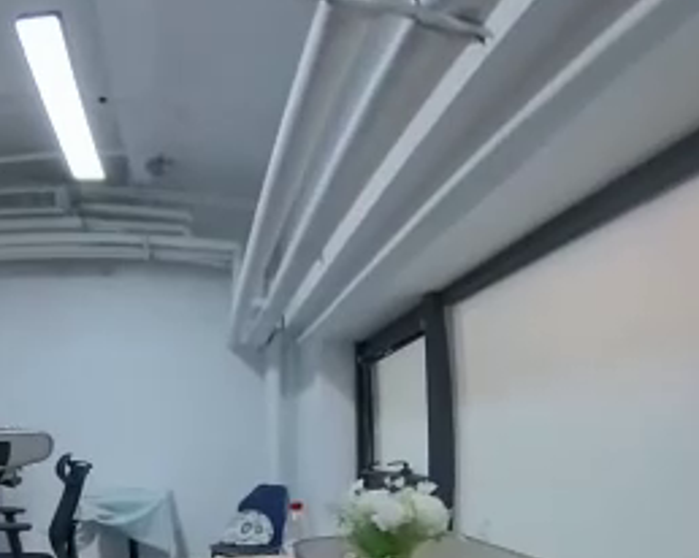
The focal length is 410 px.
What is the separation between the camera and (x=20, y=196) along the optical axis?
289.6 centimetres

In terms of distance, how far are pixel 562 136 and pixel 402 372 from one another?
4.902 feet

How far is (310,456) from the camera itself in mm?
2569

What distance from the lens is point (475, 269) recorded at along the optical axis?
165.1 cm

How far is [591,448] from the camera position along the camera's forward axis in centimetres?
102.9

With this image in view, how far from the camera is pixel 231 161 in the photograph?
10.015 feet

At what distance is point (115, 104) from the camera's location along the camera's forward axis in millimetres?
2407

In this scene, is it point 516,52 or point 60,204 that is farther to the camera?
point 60,204

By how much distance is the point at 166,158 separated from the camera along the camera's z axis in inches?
105.97

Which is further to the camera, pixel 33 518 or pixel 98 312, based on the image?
pixel 98 312

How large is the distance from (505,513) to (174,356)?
2784mm

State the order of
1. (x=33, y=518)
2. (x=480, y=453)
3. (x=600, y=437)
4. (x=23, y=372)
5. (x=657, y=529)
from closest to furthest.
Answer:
(x=657, y=529) → (x=600, y=437) → (x=480, y=453) → (x=33, y=518) → (x=23, y=372)

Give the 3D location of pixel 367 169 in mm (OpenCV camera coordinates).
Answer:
(59, -360, 1393)

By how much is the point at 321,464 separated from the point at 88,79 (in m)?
2.777

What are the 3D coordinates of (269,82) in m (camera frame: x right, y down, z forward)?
(-0.444, -1.186, 2.448)

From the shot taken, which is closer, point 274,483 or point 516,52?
point 516,52

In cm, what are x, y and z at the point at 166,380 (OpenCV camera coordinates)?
(-148.9, 77.6, 305.5)

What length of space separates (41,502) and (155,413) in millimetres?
1174

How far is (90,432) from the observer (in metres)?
2.681

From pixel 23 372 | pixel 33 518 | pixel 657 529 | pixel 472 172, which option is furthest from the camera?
pixel 23 372

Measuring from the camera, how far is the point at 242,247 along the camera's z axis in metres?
3.368

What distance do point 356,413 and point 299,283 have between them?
931mm

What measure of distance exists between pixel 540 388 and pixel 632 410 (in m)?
0.347
